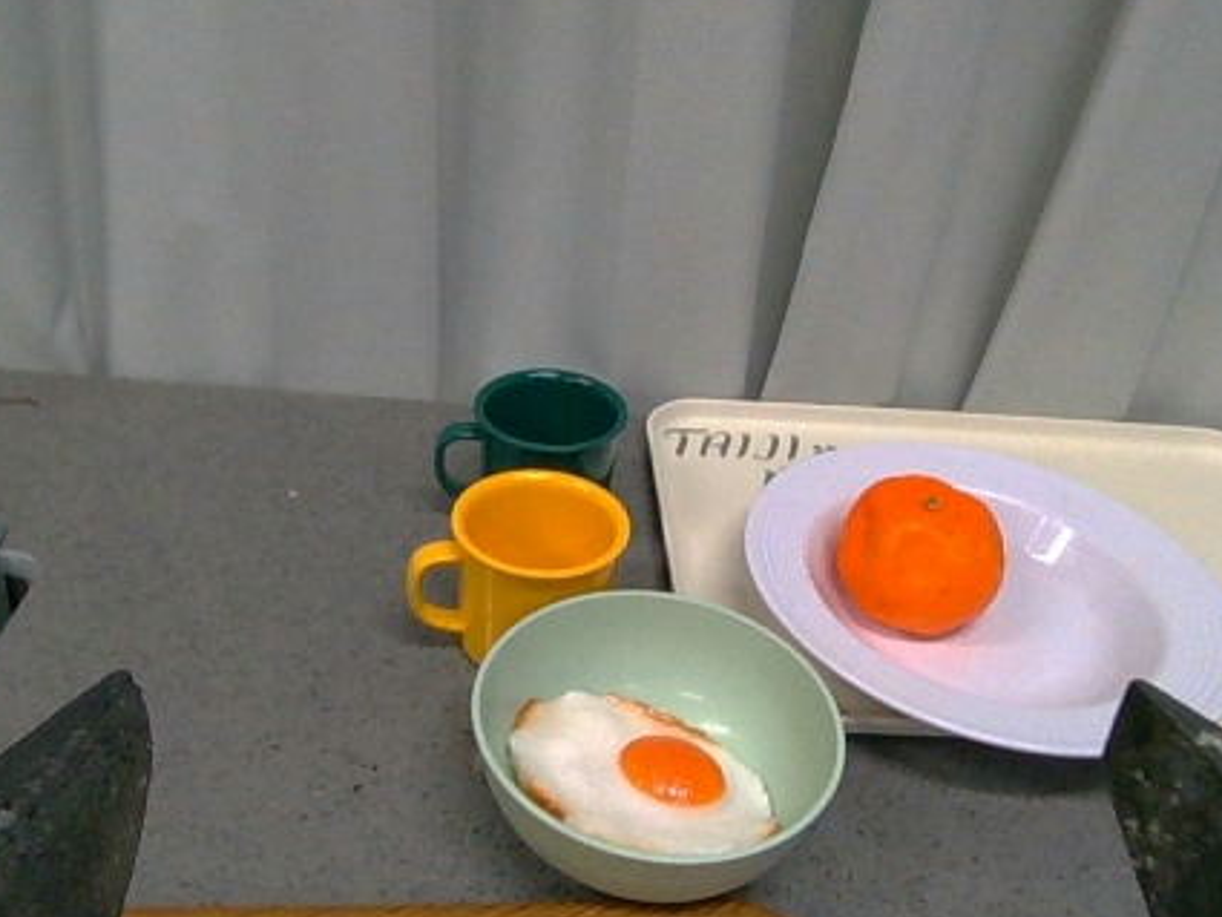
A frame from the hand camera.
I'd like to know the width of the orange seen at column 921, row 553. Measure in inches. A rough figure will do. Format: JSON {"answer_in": 3}
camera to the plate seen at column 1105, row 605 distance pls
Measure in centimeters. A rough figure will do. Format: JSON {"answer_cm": 56}
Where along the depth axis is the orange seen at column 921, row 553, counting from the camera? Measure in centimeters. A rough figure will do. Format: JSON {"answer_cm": 51}
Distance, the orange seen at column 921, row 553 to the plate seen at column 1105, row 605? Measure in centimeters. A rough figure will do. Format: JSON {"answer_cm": 13}
